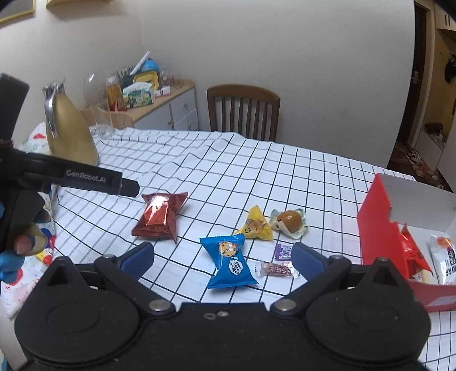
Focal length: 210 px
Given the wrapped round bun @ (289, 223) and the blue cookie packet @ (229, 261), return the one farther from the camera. wrapped round bun
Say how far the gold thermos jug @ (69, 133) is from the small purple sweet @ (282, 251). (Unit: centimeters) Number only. 56
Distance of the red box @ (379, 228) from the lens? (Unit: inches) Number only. 10
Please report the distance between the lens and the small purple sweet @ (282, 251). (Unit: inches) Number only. 12
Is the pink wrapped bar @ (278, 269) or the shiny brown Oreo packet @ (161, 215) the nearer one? pink wrapped bar
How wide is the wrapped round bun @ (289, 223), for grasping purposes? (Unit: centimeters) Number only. 4
